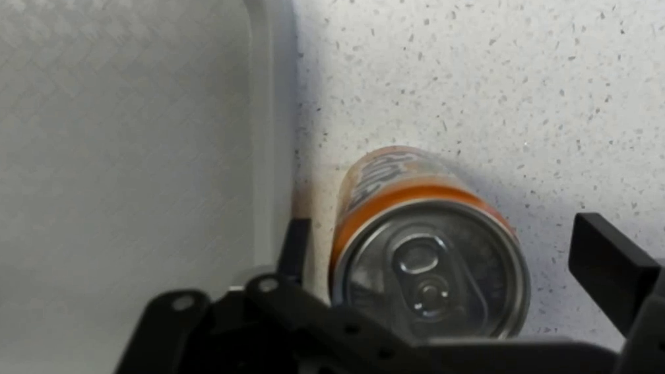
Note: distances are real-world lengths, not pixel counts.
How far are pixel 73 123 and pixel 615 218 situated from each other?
0.26 meters

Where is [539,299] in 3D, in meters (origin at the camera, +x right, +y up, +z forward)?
(0.104, -0.056, 0.238)

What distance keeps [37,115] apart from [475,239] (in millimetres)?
204

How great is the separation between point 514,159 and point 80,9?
20.7cm

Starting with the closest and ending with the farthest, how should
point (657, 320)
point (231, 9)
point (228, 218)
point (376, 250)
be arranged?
point (657, 320) → point (376, 250) → point (231, 9) → point (228, 218)

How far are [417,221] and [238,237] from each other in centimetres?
12.3

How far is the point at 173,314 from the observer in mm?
103

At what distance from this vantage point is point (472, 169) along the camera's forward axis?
22.6cm

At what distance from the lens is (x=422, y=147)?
0.23 m

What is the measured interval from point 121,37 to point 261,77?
66mm

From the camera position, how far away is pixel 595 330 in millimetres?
240

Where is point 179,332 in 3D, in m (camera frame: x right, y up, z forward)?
(-0.030, -0.029, 0.098)

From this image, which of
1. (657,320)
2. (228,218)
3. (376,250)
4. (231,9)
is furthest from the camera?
(228,218)

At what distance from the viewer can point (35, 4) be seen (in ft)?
0.71

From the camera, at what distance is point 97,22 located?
0.22 metres

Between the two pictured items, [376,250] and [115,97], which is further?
[115,97]

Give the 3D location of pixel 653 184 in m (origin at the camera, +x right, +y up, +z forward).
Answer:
(0.153, 0.001, 0.224)

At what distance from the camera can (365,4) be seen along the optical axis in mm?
212

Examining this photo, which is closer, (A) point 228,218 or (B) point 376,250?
(B) point 376,250

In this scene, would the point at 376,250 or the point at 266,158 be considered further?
the point at 266,158

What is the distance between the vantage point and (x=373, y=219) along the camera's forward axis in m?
0.14

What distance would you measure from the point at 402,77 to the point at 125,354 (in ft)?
0.55

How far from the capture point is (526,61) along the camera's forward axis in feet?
0.70
